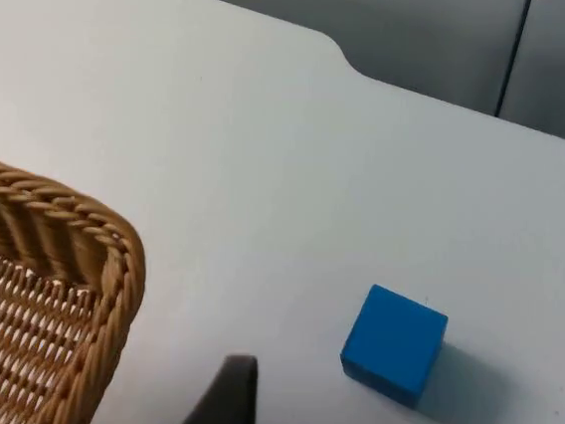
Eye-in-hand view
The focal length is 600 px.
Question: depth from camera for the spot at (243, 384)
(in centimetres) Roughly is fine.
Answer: 10 centimetres

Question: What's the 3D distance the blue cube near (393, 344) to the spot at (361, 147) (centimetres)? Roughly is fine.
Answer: 18 centimetres

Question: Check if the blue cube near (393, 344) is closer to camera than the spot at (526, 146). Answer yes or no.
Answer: yes

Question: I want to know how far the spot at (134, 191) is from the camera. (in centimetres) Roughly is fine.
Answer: 50 centimetres

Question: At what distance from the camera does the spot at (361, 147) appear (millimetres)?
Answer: 485 millimetres

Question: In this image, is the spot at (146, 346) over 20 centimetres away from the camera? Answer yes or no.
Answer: yes

